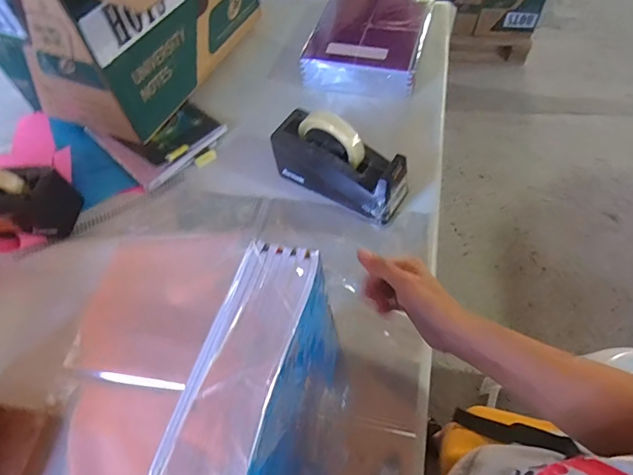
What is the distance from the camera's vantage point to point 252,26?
2.893ft

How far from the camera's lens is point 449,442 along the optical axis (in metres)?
0.636

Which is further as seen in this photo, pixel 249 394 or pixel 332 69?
pixel 332 69

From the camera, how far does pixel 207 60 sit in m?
0.774

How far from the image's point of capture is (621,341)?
126.0 cm

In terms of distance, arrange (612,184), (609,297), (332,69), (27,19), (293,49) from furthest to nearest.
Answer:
(612,184)
(609,297)
(293,49)
(332,69)
(27,19)

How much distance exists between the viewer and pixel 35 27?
0.567 metres

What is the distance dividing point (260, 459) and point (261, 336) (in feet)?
0.249

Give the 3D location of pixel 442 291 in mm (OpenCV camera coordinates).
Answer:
(119, 51, 387)

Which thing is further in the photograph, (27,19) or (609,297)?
(609,297)

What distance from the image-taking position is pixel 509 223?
1584 millimetres

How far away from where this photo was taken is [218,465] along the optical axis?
248 millimetres

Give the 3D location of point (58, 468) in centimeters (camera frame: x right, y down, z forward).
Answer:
(-30.0, 26.8, 47.7)

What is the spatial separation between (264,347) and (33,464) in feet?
1.293

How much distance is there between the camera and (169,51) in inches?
26.89

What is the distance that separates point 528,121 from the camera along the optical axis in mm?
1694

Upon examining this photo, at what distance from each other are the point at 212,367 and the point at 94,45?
51.3 centimetres

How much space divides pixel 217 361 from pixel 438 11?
2.745ft

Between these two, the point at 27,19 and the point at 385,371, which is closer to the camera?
the point at 385,371

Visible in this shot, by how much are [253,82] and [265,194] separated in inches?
13.06

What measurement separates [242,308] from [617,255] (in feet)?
5.024

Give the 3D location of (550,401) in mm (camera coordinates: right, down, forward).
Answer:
(194, 136, 340)

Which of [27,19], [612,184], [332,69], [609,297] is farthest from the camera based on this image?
[612,184]
